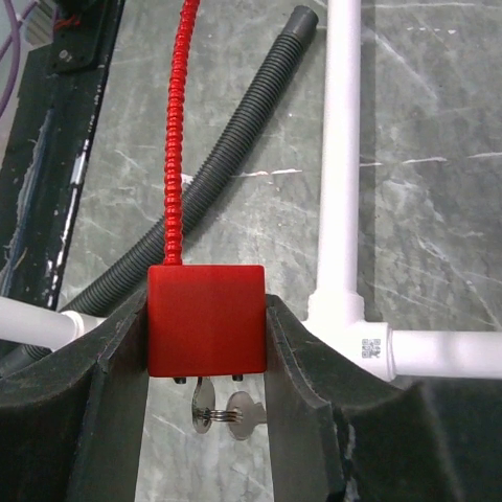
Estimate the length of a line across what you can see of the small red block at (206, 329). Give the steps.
True size ≈ 3.2 cm
Opposite edges: (206, 265), (207, 375)
Size in the image = √((207 - 206)² + (375 - 265)²) = 110 px
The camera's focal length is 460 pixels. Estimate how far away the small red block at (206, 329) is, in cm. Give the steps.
Depth = focal length · true size / size in the image = 460 · 3.2 / 110 = 13.4 cm
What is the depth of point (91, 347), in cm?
9.8
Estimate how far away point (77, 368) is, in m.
0.09
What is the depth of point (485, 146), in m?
0.29
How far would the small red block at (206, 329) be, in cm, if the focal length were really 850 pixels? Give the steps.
Depth = focal length · true size / size in the image = 850 · 3.2 / 110 = 24.7 cm
